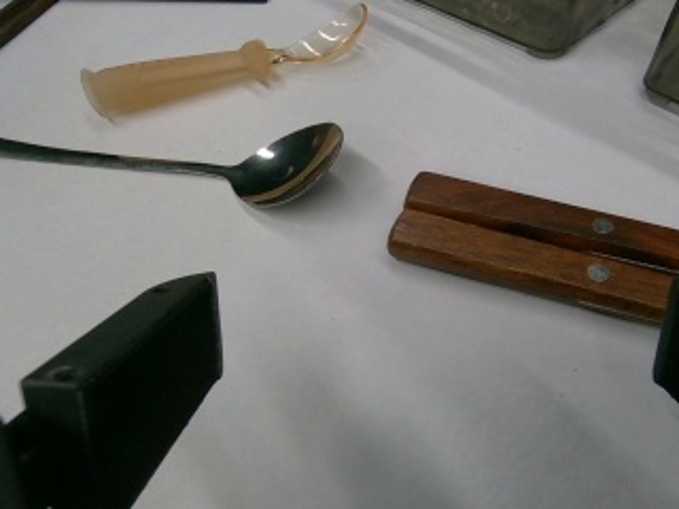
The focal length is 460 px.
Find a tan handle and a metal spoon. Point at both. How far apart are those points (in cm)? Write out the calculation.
Tan handle: pixel (132, 88), depth ≈ 19.8 cm
Metal spoon: pixel (279, 172), depth ≈ 15.8 cm
Offset in the image plane ≈ 8.6 cm
Depth offset = 19.8 − 15.8 = 4.0 cm
Straight-line distance = √(offset in the image plane² + depth offset²) = √(8.6² + 4.0²) = 9.5 cm
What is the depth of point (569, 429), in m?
0.113
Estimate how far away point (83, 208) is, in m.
0.175
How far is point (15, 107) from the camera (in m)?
0.221
